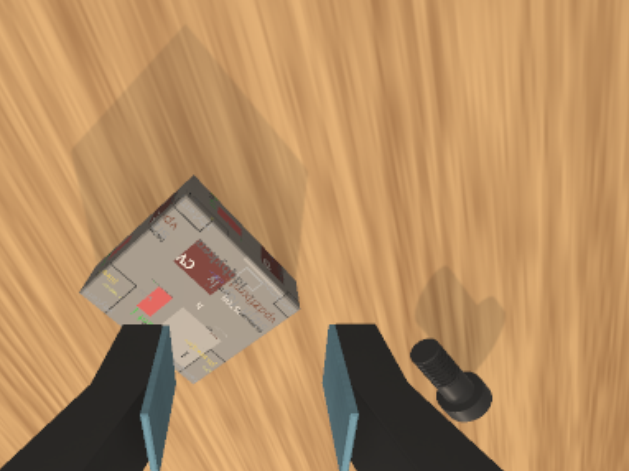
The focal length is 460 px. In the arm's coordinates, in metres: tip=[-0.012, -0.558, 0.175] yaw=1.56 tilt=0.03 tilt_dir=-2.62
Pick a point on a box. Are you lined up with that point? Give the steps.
Box: at (195, 280)
Where the gripper would land: (252, 209)
Error right in the image ≈ -0.024 m
Error up in the image ≈ -0.021 m
Image right, in the arm's axes = (cos(yaw), sin(yaw)) = (cos(1.56), sin(1.56)) = (0.011, 1.000)
Image up, in the arm's axes = (-sin(yaw), cos(yaw)) = (-1.000, 0.011)
Move = error right × image right + error up × image up = -0.024 × (0.011, 1.000) + (-0.021) × (-1.000, 0.011) = (0.021, -0.024) m
Target = tip + move = (-0.012, -0.558) + (0.021, -0.024) = (0.009, -0.582) m
Distance to move = √(0.021² + (-0.024)²) = 0.032 m
Lined up (within 0.02 m)? 0.032 ≥ 0.02, so no
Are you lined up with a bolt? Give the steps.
Bolt: at (451, 382)
Where the gripper would land: (252, 209)
Error right in the image ≈ 0.097 m
Error up in the image ≈ -0.082 m
Image right, in the arm's axes = (cos(yaw), sin(yaw)) = (cos(1.56), sin(1.56)) = (0.011, 1.000)
Image up, in the arm's axes = (-sin(yaw), cos(yaw)) = (-1.000, 0.011)
Move = error right × image right + error up × image up = 0.097 × (0.011, 1.000) + (-0.082) × (-1.000, 0.011) = (0.083, 0.096) m
Target = tip + move = (-0.012, -0.558) + (0.083, 0.096) = (0.071, -0.462) m
Distance to move = √(0.083² + 0.096²) = 0.127 m
Lined up (within 0.02 m)? 0.127 ≥ 0.02, so no
